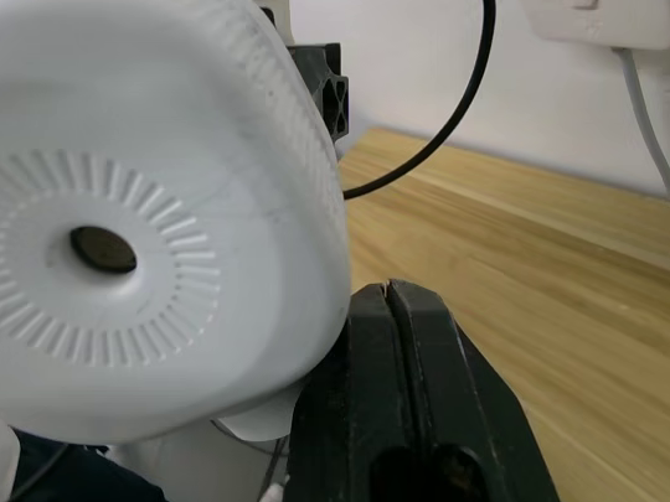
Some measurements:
Operator: i need the depth for the surface at [138, 14]
Robot: Estimated at 0.058 m.
Operator: Measure how far the surface at [84, 367] and the surface at [650, 347] are from each other.
Robot: approx 0.353 m
Operator: Need the closer of the surface at [84, 367] and the surface at [658, 332] to the camera.
Robot: The surface at [84, 367] is closer to the camera.
